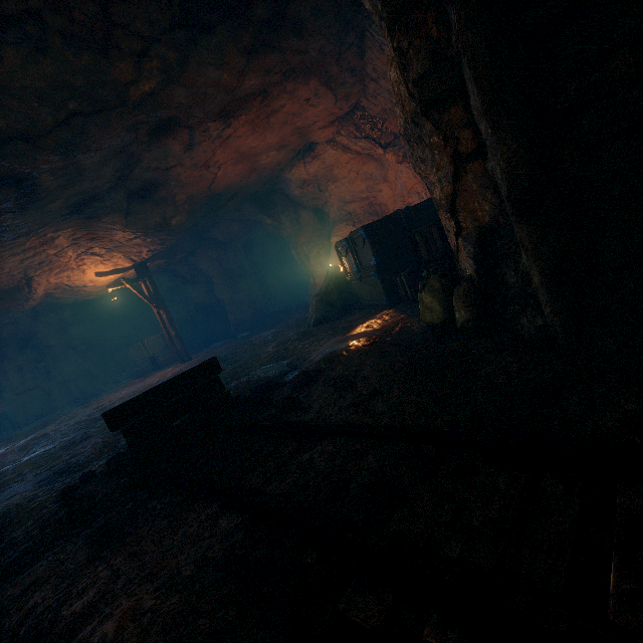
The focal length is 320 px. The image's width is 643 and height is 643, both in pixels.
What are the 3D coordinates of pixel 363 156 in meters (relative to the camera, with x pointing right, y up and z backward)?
(1.33, 5.25, -10.22)

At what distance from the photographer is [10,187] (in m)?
5.66

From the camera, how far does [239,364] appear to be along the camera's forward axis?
778cm

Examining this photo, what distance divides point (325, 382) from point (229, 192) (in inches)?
388

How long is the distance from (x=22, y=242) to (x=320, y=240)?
975 centimetres

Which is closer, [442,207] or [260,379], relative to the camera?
[442,207]

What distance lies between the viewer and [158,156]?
7.08m

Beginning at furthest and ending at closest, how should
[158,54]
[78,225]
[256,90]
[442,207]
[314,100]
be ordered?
[78,225], [314,100], [256,90], [158,54], [442,207]

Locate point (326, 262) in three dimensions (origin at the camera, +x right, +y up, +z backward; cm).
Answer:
(19, 247, -1348)

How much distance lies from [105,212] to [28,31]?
560 cm

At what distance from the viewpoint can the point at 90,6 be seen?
11.8ft

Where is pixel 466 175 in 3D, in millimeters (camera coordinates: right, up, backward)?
(1238, 1247, -2742)

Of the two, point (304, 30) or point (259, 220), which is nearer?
point (304, 30)

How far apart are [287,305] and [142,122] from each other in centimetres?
1416

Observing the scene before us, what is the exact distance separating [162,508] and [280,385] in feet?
7.14

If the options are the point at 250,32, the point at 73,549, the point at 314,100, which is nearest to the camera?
the point at 73,549

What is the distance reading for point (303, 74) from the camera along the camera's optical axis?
257 inches

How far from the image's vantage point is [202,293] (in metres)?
19.5

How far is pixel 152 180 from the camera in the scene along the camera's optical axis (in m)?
7.87

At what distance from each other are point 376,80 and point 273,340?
23.0 ft

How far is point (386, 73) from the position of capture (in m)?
6.80

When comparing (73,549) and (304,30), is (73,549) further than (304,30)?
No

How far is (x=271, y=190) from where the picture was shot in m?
12.8
